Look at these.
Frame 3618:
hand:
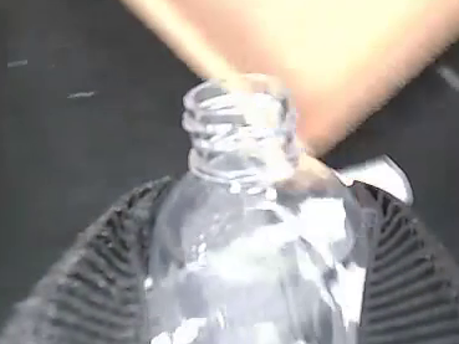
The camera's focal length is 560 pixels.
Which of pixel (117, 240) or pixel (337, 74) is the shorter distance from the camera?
pixel (117, 240)
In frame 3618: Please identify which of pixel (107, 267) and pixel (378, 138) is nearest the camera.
pixel (107, 267)
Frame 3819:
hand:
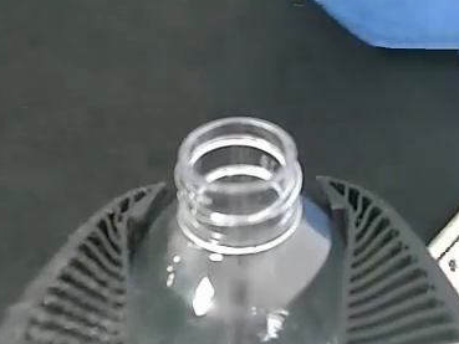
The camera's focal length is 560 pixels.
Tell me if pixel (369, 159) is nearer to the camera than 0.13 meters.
nope
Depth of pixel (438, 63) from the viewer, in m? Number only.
0.253
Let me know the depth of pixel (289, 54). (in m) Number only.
0.252
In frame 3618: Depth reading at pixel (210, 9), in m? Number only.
0.230
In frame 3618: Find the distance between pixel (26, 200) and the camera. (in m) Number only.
0.248
